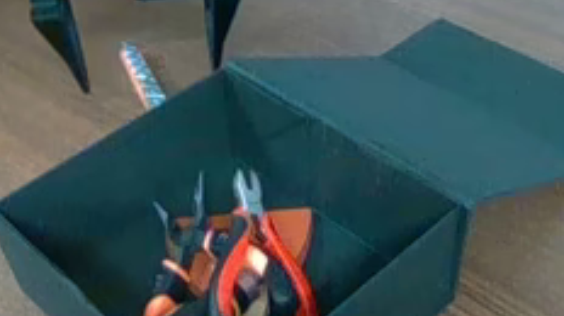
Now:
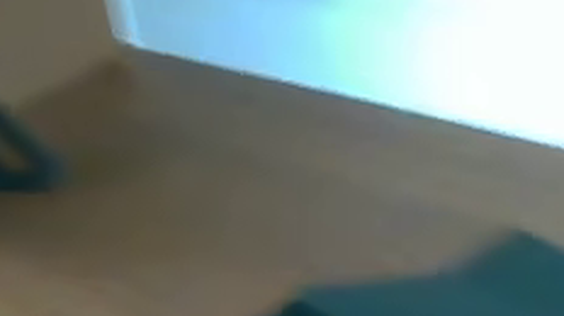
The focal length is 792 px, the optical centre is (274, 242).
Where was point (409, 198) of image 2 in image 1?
out of view
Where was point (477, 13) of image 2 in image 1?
out of view
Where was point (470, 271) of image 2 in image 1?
[408, 51]
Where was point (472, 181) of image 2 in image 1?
out of view
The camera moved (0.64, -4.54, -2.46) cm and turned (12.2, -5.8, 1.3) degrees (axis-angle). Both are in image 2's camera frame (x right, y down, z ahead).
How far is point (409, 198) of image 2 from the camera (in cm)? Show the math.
Match in image 1: out of view, so can't triangulate
Depth by eye: about 77.1 cm
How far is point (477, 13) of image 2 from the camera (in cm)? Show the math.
Match in image 1: out of view, so can't triangulate
Depth by eye: about 79.5 cm
